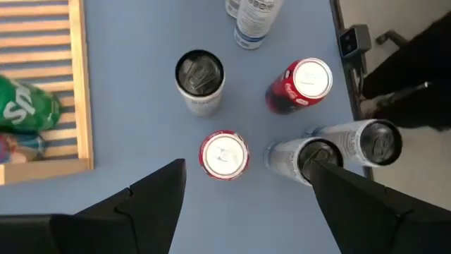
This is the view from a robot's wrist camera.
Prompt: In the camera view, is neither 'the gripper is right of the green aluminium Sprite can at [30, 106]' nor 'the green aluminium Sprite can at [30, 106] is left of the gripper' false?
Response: yes

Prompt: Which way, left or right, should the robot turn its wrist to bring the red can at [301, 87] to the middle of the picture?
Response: right

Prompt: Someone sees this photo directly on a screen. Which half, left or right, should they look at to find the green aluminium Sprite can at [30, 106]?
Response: left

